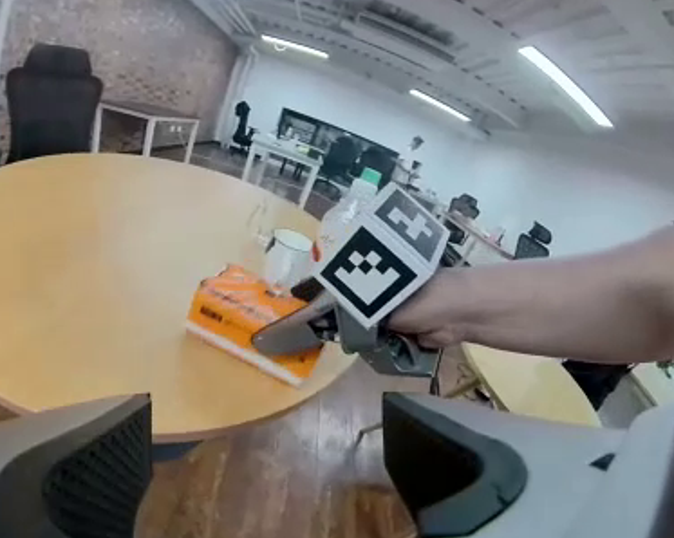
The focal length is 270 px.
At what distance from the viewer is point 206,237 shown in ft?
1.702

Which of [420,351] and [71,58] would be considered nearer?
[420,351]

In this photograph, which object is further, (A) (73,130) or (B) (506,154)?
(B) (506,154)

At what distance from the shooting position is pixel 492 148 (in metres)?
5.110

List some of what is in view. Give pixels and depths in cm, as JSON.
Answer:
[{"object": "pack", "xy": [246, 309], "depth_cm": 29.1}]

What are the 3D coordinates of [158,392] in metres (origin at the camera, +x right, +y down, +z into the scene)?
(-0.173, 0.129, 0.223)

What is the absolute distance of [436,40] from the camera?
3.059 metres

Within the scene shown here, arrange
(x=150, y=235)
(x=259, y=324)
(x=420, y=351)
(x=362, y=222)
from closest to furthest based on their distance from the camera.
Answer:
(x=362, y=222), (x=420, y=351), (x=259, y=324), (x=150, y=235)

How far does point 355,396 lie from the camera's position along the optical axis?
1.337 m

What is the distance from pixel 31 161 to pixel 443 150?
6.483 m

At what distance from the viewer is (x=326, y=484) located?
88.3cm

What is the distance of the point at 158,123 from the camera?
323.1 cm

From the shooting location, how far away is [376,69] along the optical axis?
15.968 ft

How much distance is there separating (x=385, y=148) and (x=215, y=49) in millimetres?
3919

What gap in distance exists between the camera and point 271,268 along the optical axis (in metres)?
0.437

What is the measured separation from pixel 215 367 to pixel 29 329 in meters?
0.223

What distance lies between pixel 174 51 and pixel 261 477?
15.671 feet

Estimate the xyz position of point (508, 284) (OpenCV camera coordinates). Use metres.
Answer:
(0.125, 0.011, 0.192)
